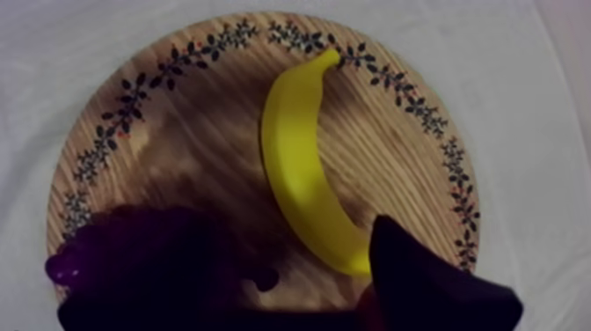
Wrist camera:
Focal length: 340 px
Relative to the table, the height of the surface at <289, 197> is 2.8 cm.
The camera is 20.8 cm above the table.
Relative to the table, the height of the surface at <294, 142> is 3.0 cm.
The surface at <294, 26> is 0.0 cm above the table.
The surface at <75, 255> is 3.6 cm above the table.
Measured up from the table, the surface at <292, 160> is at 3.0 cm.
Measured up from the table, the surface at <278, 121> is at 2.9 cm.
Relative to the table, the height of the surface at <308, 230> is 2.6 cm.
